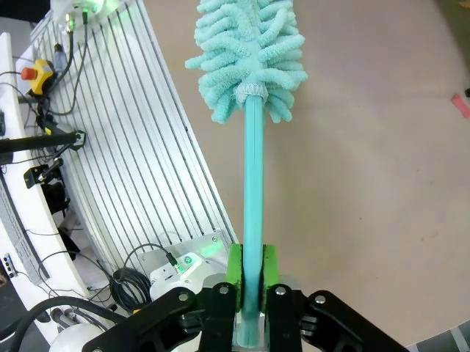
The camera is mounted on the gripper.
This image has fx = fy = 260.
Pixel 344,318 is 26.5 cm above the work surface.
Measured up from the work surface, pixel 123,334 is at 29.5 cm.
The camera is 34.5 cm above the work surface.
